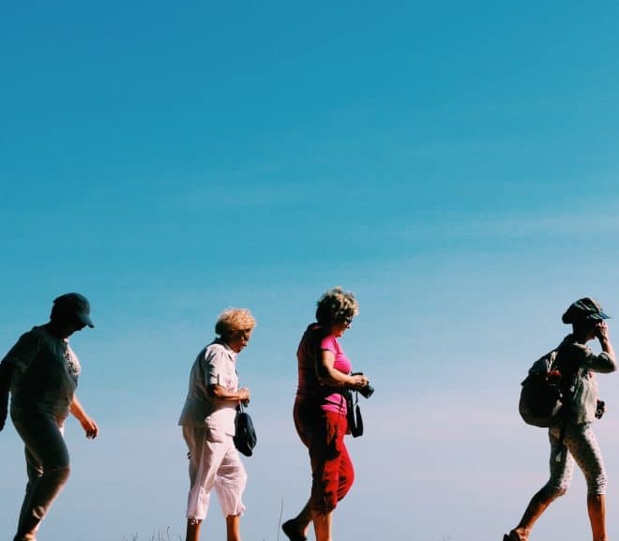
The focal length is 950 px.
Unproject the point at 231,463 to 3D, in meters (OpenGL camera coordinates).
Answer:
(-0.75, -1.84, -9.05)

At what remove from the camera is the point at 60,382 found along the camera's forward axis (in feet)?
27.7

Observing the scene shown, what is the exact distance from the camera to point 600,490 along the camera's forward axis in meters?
9.42

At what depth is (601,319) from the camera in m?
9.61

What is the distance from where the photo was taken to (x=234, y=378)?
9.05 meters

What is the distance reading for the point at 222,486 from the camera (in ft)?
29.6

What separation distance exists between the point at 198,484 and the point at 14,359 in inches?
79.6

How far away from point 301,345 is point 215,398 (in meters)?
0.96

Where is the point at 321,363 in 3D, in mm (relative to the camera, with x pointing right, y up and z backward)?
(107, -845, -8633)

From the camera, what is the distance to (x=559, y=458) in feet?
31.0

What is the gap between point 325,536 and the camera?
28.5 feet

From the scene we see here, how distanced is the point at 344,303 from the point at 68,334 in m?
2.55

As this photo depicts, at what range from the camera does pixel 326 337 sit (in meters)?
8.78

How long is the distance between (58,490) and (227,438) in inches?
63.9

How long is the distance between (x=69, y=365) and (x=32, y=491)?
1.17 metres

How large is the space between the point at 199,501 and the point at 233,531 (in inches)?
21.2

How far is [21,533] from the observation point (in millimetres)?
8062

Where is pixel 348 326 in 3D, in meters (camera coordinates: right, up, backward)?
(0.37, -0.53, -8.96)
